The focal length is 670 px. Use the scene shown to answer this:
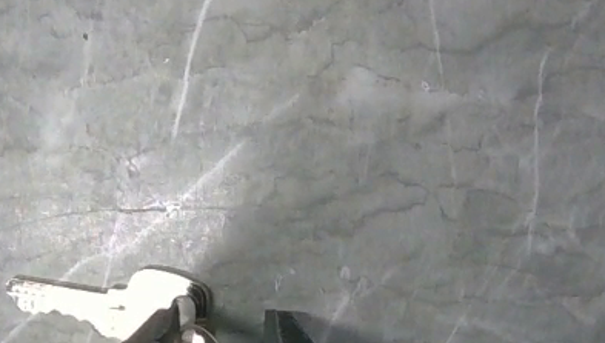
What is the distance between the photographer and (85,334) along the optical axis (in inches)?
6.32

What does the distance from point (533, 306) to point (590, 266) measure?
1.4 centimetres

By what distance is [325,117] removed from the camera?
138 millimetres

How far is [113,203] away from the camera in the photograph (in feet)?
0.493

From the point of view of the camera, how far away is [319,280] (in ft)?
0.480

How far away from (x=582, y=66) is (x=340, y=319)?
7.0 cm

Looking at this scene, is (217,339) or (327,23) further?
(217,339)

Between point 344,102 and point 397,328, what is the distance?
5.1 cm

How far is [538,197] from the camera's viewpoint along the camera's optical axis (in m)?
0.135

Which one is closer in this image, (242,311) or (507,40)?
(507,40)

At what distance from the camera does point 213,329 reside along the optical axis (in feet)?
0.505

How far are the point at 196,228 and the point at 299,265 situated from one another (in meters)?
0.025

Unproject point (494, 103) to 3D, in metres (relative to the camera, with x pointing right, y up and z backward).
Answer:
(0.036, 0.012, -0.132)

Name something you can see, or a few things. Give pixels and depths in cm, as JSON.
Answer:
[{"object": "silver key", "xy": [93, 303], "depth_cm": 15.8}]

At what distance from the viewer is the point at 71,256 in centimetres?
15.6

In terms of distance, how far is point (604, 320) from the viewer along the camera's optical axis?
0.453 ft

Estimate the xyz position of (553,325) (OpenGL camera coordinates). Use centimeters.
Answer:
(5.2, -3.2, -14.0)
